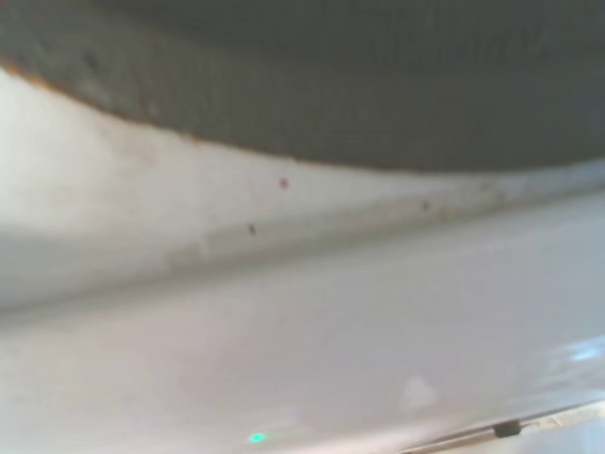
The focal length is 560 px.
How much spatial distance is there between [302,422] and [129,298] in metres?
0.028

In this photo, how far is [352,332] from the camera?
0.074 m

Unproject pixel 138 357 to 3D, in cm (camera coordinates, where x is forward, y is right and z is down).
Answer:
(7.2, -2.2, 1.6)

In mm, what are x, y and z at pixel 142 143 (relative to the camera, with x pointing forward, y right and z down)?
(82, -24, -13)

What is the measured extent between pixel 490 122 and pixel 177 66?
4.4 cm

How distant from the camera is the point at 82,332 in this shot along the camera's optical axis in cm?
7.2

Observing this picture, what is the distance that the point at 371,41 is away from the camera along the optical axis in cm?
8.0

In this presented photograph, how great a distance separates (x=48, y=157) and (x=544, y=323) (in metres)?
0.073

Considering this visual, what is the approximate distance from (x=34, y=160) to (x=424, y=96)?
5.6cm

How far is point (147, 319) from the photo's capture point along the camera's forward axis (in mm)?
73

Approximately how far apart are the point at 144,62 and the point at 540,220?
58mm

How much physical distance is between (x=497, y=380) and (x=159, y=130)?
0.060 m

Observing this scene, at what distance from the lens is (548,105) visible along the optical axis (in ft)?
0.266

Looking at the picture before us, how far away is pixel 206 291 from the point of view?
0.074m

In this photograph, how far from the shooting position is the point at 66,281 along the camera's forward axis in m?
0.083

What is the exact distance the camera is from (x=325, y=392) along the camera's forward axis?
2.95 inches

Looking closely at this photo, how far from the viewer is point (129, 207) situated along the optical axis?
0.272 feet

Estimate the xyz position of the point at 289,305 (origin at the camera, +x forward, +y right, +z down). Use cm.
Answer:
(7.4, -0.3, 1.0)
